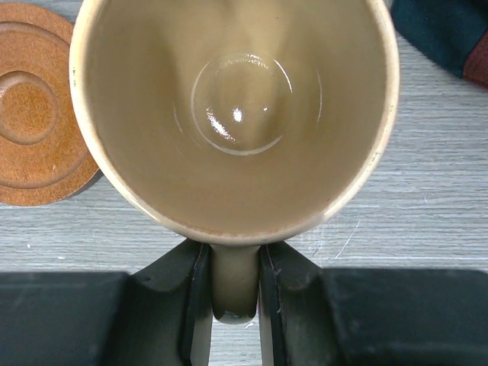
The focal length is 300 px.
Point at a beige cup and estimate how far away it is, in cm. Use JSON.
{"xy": [238, 117], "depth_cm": 14.6}
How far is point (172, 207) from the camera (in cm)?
9.0
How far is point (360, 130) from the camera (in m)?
0.090
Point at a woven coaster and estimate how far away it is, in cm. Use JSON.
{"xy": [48, 164], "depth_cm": 17.0}
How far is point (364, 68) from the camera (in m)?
0.090
